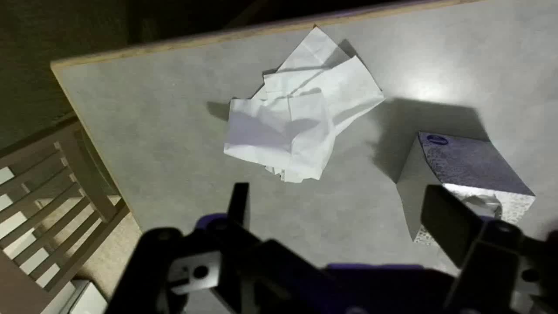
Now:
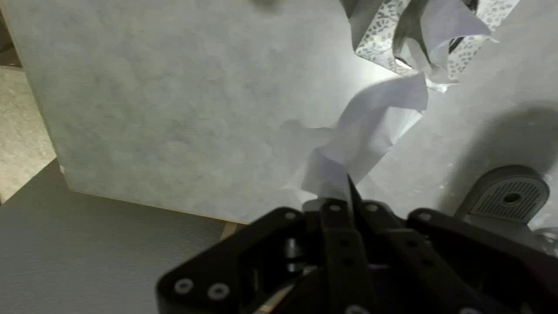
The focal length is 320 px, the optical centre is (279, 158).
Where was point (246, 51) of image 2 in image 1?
[316, 214]
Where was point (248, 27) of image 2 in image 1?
[314, 200]
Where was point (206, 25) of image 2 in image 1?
[282, 205]
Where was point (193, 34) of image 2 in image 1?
[273, 211]
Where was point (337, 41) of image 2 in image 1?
[387, 197]
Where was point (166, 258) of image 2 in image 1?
out of view
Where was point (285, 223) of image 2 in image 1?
on the gripper
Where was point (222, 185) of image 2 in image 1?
hidden
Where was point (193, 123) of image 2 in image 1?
hidden
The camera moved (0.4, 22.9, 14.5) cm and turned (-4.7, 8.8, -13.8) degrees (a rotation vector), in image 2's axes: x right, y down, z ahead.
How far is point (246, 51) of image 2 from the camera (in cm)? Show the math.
In image 1: (316, 214)
Lens distortion: small
With the camera's turn undone = (316, 214) rotated by (4.7, -8.8, 13.8) degrees = (256, 189)
Parallax in y = 189 − 51 = 138 px
Pixels from centre = 189 − 158 = 31 px
Depth = (focal length × move down − pixels from centre × move ahead) / parallax = (320 × 22.9 − 31 × 14.5) / 138 = (7328 − 449.5) / 138 = 6878.5 / 138 = 49.8 cm
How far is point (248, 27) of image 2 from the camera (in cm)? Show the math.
In image 1: (314, 200)
Lens distortion: small
With the camera's turn undone = (314, 200) rotated by (4.7, -8.8, 13.8) degrees = (257, 175)
Parallax in y = 175 − 27 = 148 px
Pixels from centre = 175 − 158 = 17 px
Depth = (focal length × move down − pixels from centre × move ahead) / parallax = (320 × 22.9 − 17 × 14.5) / 148 = (7328 − 246.5) / 148 = 7081.5 / 148 = 47.8 cm
